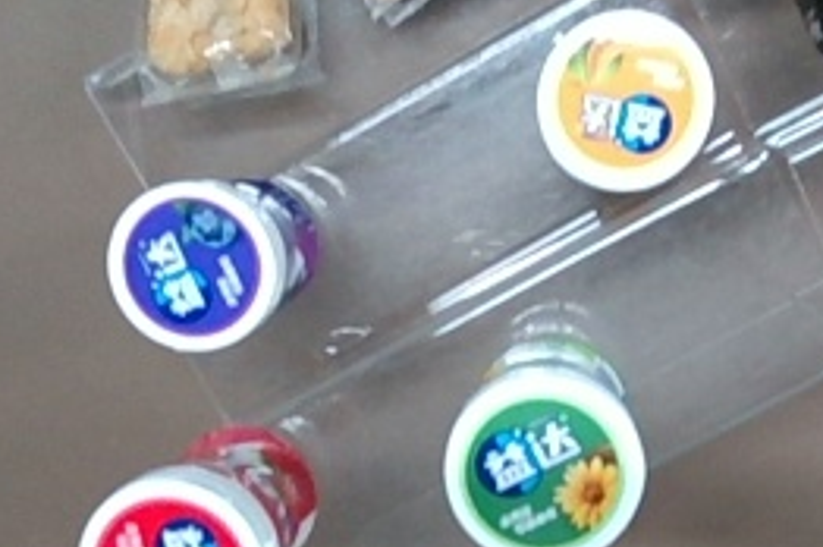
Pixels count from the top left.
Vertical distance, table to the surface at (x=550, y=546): 0.232 metres.
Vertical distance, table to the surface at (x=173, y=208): 0.172 metres.
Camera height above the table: 0.555 metres.
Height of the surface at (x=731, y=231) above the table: 0.000 metres.
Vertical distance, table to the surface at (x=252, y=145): 0.000 metres.
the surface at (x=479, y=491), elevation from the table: 0.232 metres.
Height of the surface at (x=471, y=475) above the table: 0.232 metres.
